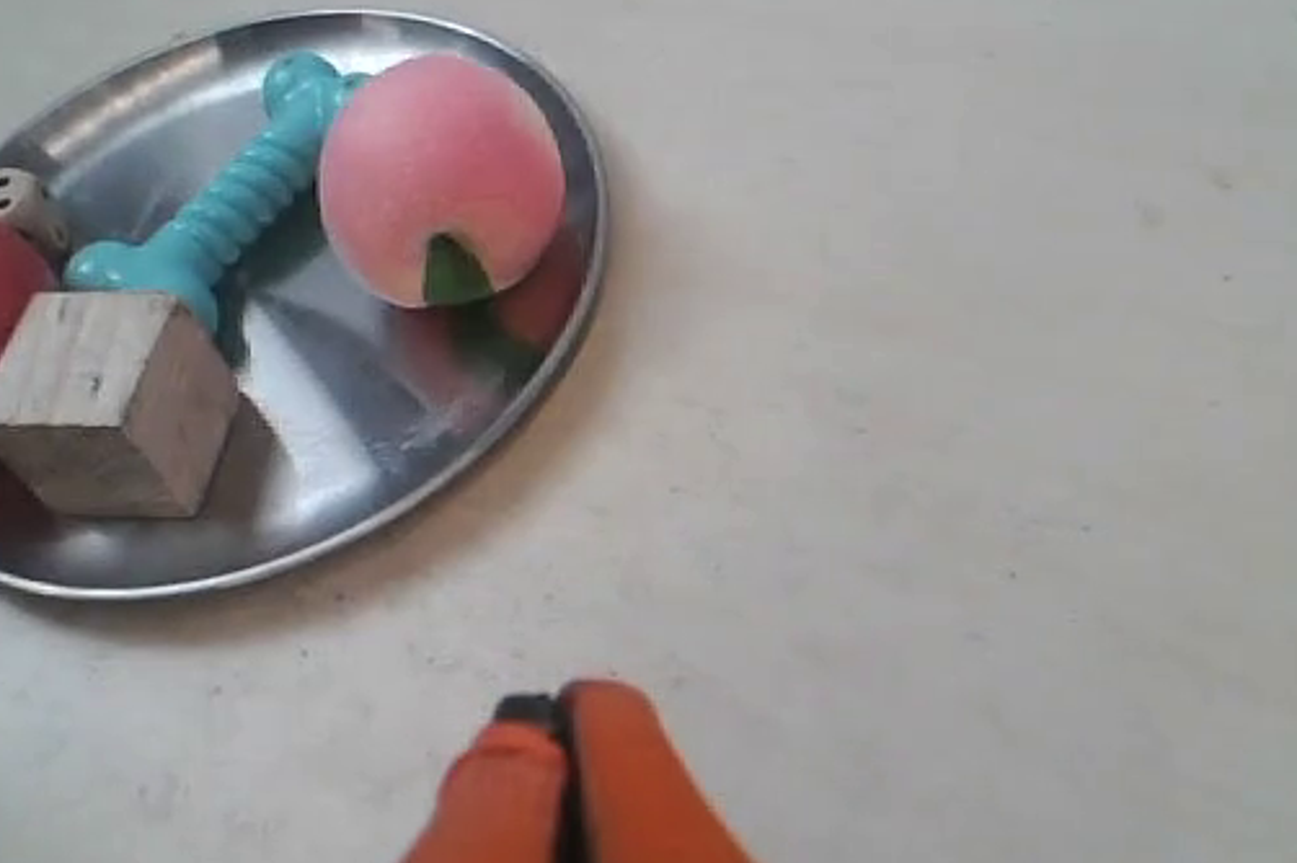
Is the width of the peach at (x=440, y=176) above 0.2 m? no
How distant is the plate at (x=370, y=399) from the die at (x=3, y=192) in meters? The distance of the die at (x=3, y=192) from the plate at (x=370, y=399) is about 0.16 m.
For the die at (x=3, y=192) and the peach at (x=440, y=176), whose distance to the camera is larger? Of the die at (x=3, y=192) and the peach at (x=440, y=176), the one sitting further away is the die.
